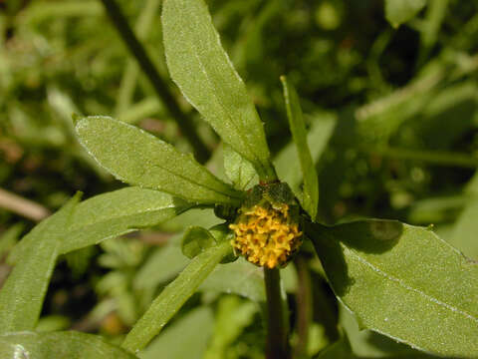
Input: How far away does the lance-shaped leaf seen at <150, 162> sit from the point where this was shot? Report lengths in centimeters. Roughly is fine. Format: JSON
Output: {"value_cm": 13}
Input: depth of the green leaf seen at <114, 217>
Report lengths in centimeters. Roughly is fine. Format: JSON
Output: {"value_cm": 14}
